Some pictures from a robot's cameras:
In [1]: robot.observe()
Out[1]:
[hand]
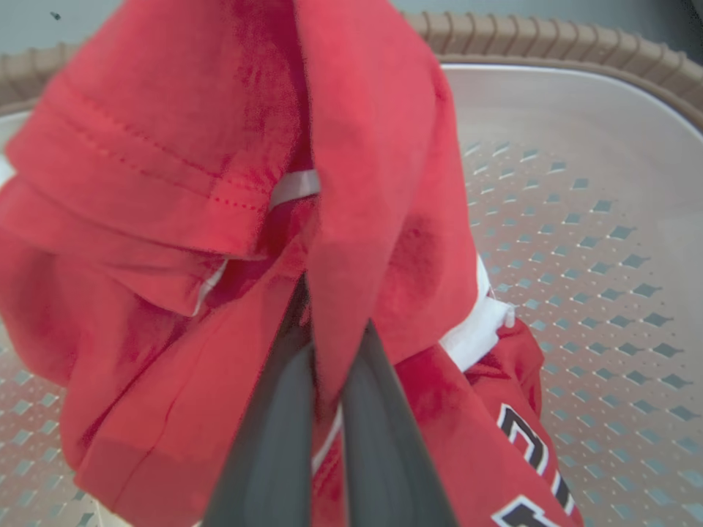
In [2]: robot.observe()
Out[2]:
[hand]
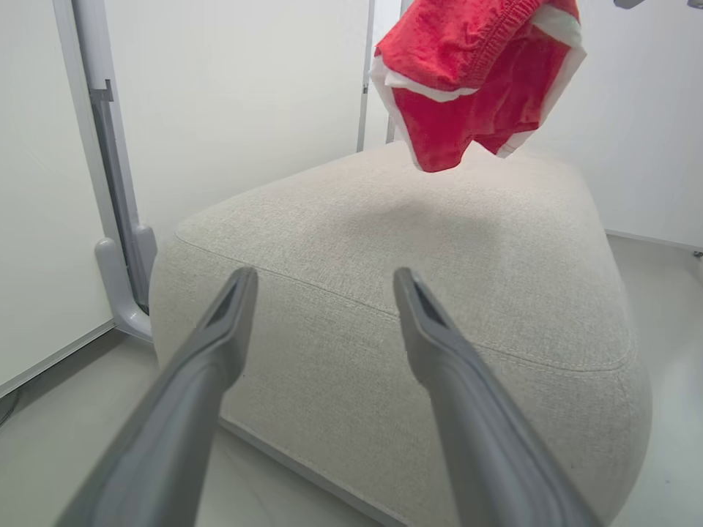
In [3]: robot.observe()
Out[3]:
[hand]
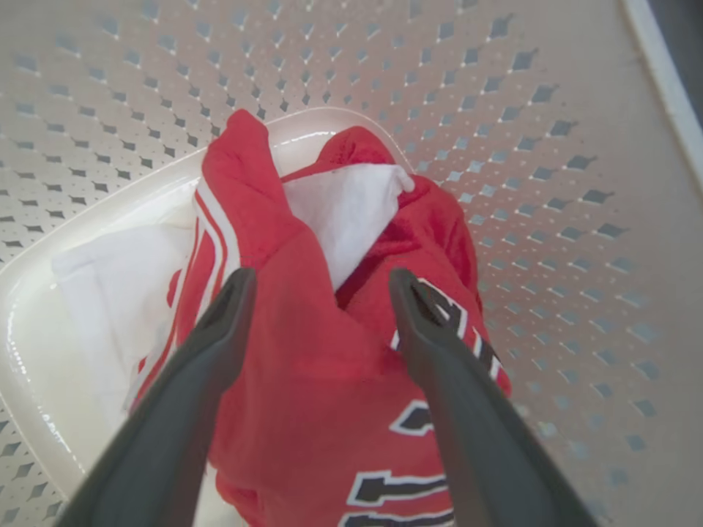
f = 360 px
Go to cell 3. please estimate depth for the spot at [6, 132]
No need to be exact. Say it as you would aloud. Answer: ten centimetres
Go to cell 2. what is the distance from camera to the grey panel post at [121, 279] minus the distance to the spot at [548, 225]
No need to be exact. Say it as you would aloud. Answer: twenty-one centimetres
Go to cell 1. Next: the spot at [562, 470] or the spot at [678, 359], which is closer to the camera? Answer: the spot at [678, 359]
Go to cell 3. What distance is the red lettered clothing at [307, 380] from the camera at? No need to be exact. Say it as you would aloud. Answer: ten centimetres
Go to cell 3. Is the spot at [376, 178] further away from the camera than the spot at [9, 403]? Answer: nope
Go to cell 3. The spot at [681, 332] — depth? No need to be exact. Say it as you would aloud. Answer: eleven centimetres
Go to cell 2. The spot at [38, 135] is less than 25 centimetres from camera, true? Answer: nope
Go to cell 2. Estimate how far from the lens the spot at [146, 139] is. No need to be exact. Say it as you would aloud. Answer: sixty-three centimetres
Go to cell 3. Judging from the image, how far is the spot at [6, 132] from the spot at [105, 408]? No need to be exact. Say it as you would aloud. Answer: fourteen centimetres
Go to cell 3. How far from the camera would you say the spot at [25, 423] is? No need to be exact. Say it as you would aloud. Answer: seventeen centimetres
